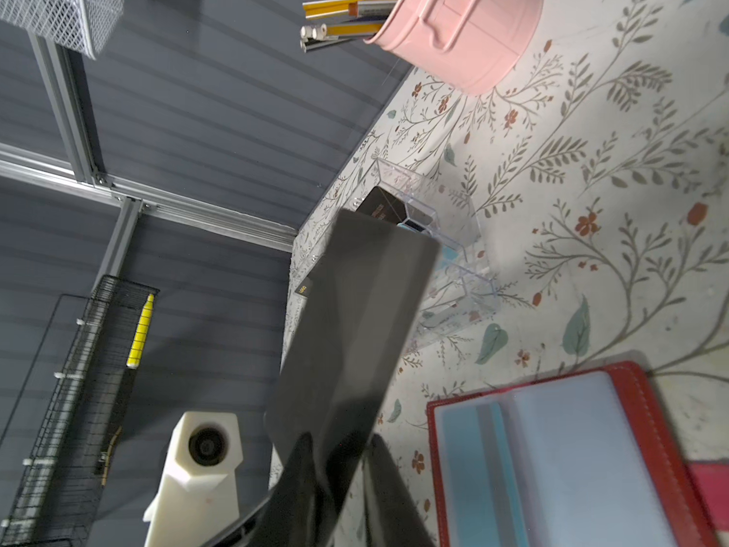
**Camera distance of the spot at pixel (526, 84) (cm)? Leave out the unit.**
27

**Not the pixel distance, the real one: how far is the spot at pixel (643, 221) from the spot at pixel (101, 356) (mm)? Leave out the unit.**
780

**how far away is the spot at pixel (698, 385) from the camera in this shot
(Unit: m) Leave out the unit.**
0.15

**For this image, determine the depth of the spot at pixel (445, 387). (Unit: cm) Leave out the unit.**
28

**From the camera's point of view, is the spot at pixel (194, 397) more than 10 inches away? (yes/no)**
yes

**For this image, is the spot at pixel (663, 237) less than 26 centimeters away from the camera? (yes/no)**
yes

